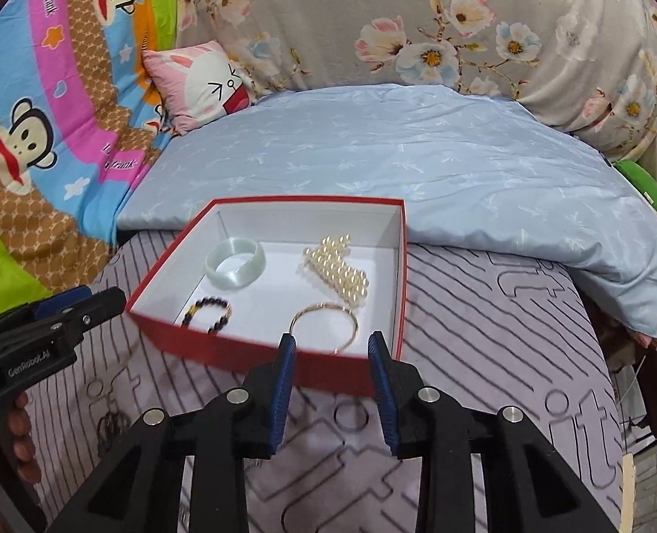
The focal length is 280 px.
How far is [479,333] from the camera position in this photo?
22.4cm

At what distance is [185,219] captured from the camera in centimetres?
36.5

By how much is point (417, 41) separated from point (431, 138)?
1.747 ft

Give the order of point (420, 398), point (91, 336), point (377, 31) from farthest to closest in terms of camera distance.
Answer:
point (377, 31) > point (91, 336) > point (420, 398)

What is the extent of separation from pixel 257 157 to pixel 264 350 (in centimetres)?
41.6

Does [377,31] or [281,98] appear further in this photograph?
[281,98]

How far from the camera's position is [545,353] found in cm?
19.5

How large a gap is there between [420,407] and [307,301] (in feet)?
0.697

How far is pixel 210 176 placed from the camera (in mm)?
445

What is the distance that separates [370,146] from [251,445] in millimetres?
504

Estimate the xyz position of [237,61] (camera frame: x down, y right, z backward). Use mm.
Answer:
(-801, -355, -854)

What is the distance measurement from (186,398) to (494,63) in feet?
3.797

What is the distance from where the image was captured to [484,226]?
0.293 m

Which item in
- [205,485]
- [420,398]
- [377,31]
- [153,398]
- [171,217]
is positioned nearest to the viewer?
[205,485]

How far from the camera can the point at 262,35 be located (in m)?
0.757

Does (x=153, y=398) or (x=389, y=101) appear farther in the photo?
(x=389, y=101)

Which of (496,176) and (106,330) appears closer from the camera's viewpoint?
(106,330)

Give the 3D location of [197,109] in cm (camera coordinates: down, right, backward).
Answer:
(-50.6, -41.9, -73.9)

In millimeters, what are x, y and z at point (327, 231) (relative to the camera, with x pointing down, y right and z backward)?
(-39, -1, -323)

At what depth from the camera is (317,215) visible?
31.3cm

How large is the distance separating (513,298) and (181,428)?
0.972ft

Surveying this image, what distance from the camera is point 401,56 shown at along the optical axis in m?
0.756

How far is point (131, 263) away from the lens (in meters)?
0.354
